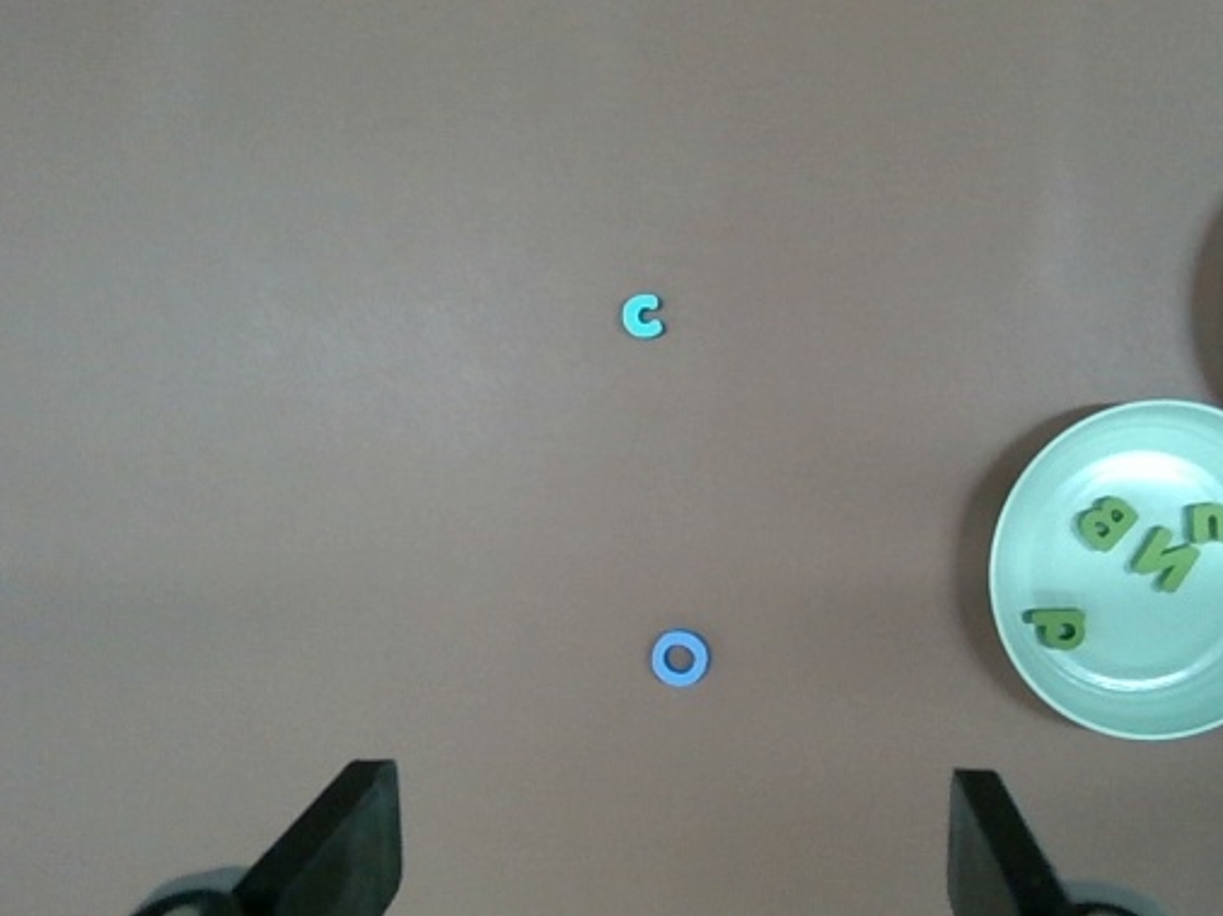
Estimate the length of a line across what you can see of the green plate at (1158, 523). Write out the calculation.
Physical size ≈ 19.7 cm
Edges: (1158, 402), (1158, 738)
Size in pixels = 738 - 402 = 336 px
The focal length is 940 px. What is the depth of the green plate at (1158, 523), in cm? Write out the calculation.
Depth = focal length × physical size / size in pixels = 940 × 19.7 / 336 = 55.1 cm
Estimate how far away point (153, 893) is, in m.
0.557
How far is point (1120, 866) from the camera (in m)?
0.574
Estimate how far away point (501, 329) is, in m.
0.543
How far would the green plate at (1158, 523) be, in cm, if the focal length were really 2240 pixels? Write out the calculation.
Depth = focal length × physical size / size in pixels = 2240 × 19.7 / 336 = 131.3 cm
